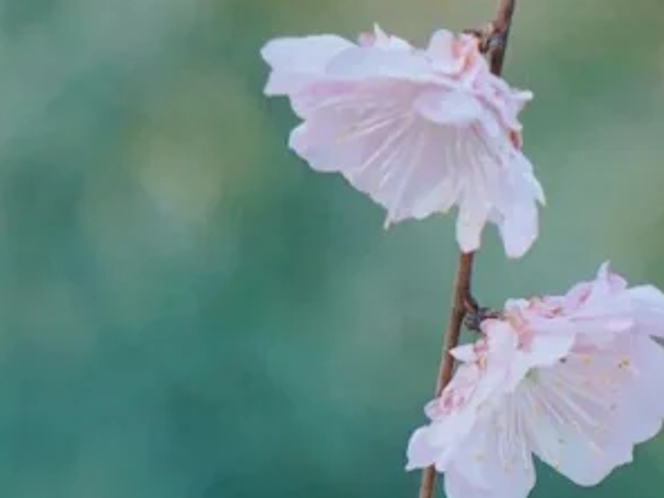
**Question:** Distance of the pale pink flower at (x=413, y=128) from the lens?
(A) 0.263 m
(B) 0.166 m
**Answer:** (A)

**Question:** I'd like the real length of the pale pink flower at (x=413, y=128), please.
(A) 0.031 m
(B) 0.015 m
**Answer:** (A)

